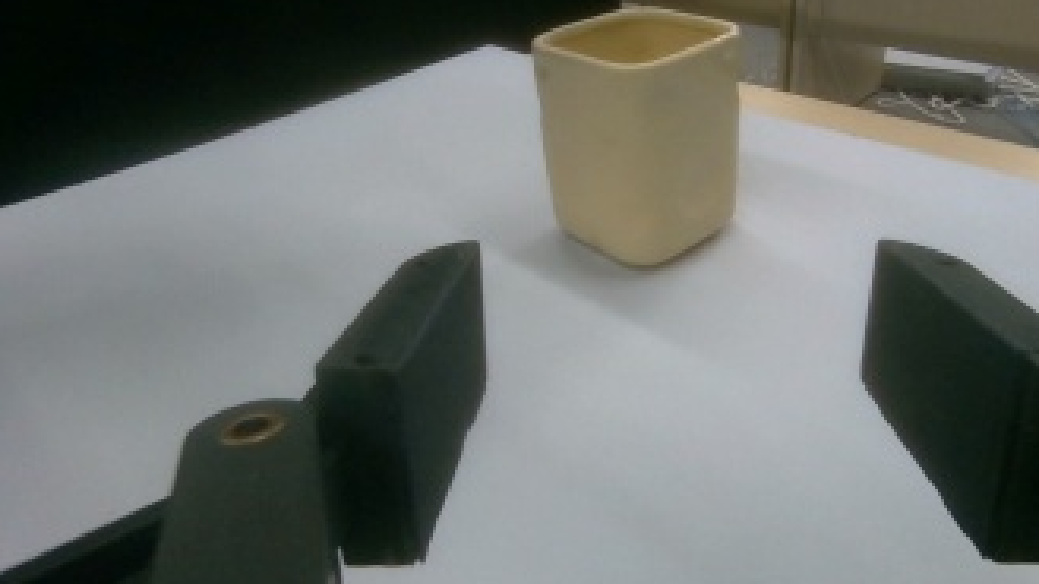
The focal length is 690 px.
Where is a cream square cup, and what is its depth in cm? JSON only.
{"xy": [636, 67], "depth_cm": 29.1}
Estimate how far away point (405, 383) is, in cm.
7.0
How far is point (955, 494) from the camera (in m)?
0.082
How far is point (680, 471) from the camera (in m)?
0.248
